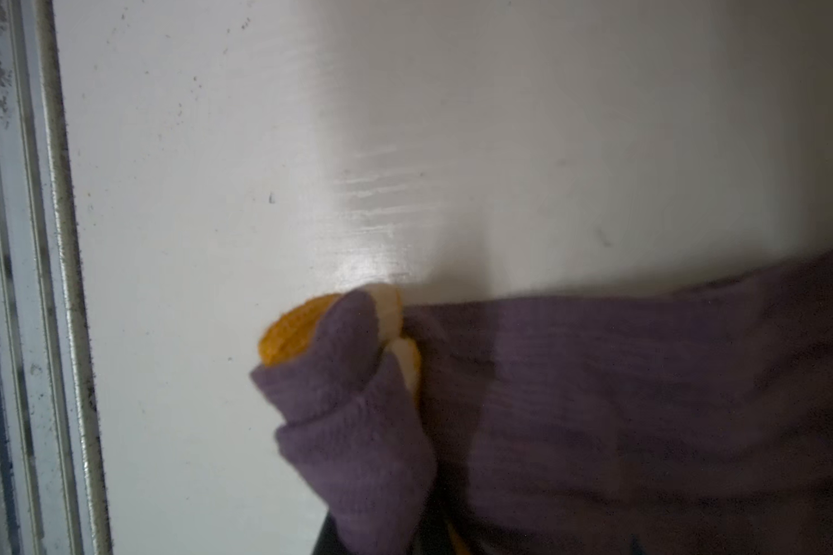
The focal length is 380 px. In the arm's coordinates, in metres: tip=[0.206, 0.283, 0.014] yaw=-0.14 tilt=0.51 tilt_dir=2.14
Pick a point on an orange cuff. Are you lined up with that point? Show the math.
Orange cuff: pixel (292, 333)
Spot straight below the gripper: (392, 470)
Error right in the image ≈ -0.010 m
Error up in the image ≈ 0.043 m
Image right, in the arm's axes = (cos(yaw), sin(yaw)) = (cos(-0.14), sin(-0.14)) = (0.990, -0.140)
Image up, in the arm's axes = (-sin(yaw), cos(yaw)) = (0.140, 0.990)
Move = error right × image right + error up × image up = -0.010 × (0.990, -0.140) + 0.043 × (0.140, 0.990) = (-0.004, 0.044) m
New position = tip + move = (0.206, 0.283) + (-0.004, 0.044) = (0.202, 0.327) m
Length of the move = √((-0.004)² + 0.044²) = 0.044 m
Lined up (within 0.02 m)? 0.044 ≥ 0.02, so no
